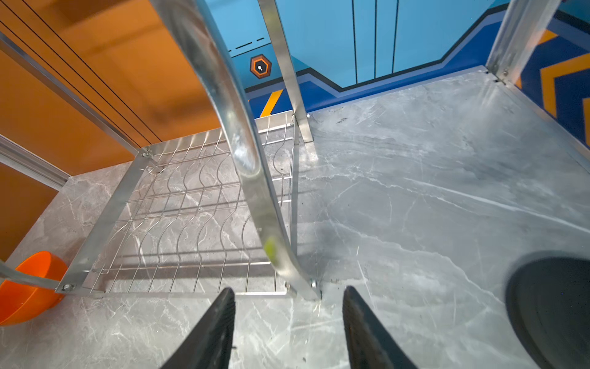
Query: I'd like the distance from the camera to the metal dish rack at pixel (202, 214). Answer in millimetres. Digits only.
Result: 400
